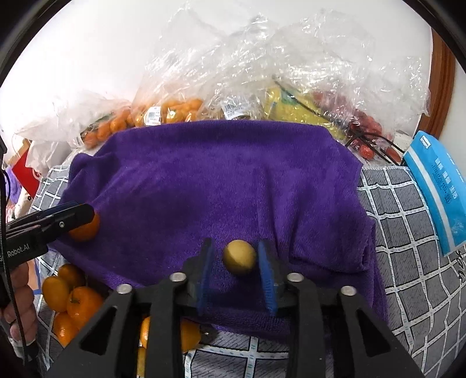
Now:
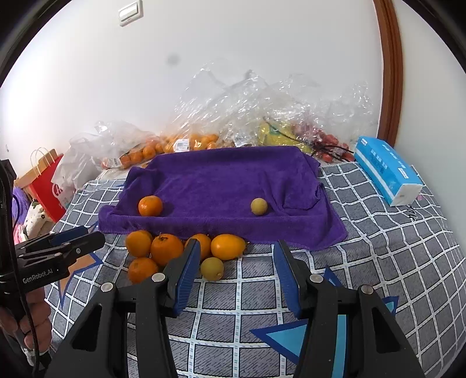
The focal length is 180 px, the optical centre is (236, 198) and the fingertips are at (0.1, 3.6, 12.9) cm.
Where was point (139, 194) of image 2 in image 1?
[81, 195]
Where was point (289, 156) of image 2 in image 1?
[311, 144]
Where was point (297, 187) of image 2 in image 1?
[323, 210]
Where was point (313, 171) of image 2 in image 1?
[353, 180]
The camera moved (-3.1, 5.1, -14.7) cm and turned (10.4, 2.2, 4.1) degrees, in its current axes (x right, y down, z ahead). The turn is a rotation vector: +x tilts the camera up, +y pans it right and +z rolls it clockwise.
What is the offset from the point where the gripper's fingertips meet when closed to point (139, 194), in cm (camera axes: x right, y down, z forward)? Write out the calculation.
In image 1: (81, 195)
Lens distortion: too large to triangulate
Depth: about 31.4 cm
Right of the camera: about -18.8 cm
Down from the camera: about -0.8 cm
From the fingertips = (right, down, depth) - fingertips = (-18.8, -0.8, 31.4) - (0.1, 3.6, 12.9) = (-18.9, -4.4, 18.5) cm
If I closed now, would that point be between the fingertips? no
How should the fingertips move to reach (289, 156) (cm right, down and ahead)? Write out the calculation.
In image 1: (311, 144)
Lens distortion: too large to triangulate
Depth: about 34.6 cm
Right of the camera: about 10.6 cm
Down from the camera: about -8.4 cm
From the fingertips = (right, down, depth) - fingertips = (10.6, -8.4, 34.6) - (0.1, 3.6, 12.9) = (10.5, -12.0, 21.7) cm
If I closed now, would that point be between the fingertips? no
